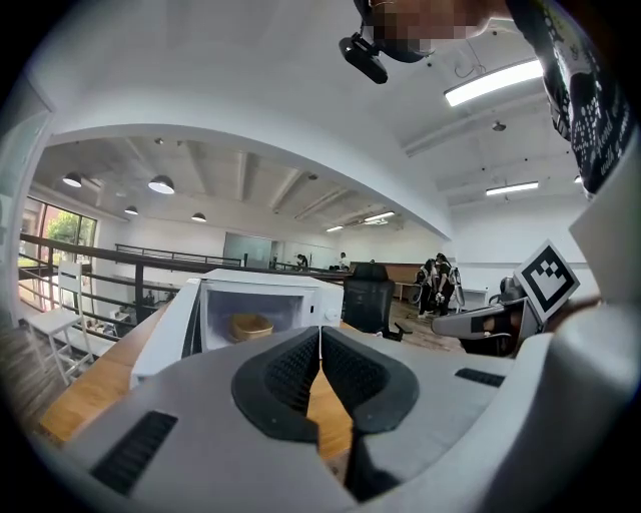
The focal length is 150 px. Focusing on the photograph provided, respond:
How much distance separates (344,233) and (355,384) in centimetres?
545.3

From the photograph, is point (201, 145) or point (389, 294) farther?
point (201, 145)

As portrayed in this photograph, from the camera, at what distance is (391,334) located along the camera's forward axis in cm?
127.8

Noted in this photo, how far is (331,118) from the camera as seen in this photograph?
1.578 metres

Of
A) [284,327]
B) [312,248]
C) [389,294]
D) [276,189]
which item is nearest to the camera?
[284,327]

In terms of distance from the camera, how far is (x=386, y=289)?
1307mm

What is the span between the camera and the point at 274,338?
0.284 feet

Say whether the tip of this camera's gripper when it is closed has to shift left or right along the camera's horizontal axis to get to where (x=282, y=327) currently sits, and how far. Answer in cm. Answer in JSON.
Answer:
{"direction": "left", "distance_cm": 13.6}

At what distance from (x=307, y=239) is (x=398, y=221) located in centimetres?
318.6

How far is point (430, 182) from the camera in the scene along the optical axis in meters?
2.930

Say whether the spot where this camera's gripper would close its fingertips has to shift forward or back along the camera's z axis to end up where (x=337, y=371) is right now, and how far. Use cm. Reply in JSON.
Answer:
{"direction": "back", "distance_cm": 2.4}

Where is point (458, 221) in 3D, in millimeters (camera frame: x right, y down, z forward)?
(4084, -916, 3509)

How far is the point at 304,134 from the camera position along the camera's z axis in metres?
1.389

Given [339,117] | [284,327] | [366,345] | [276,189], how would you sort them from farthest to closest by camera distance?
[276,189] > [339,117] > [284,327] > [366,345]

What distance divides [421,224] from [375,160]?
5.916 ft

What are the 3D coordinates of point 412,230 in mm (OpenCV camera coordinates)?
(2966, -707, 4415)

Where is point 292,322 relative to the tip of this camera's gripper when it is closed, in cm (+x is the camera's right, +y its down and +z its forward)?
(-10.1, 18.4, 37.5)

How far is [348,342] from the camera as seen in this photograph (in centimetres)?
8.3

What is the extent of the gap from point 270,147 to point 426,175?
3.419 metres

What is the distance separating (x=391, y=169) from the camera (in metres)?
2.153

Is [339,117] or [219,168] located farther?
[219,168]

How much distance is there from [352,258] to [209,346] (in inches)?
198.17

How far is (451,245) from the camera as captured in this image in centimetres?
358.5

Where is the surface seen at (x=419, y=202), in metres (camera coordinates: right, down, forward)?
(1.917, -0.970, 2.548)

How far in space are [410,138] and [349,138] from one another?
5.235ft

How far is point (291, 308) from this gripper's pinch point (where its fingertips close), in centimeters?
42.1

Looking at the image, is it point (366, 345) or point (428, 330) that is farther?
point (428, 330)
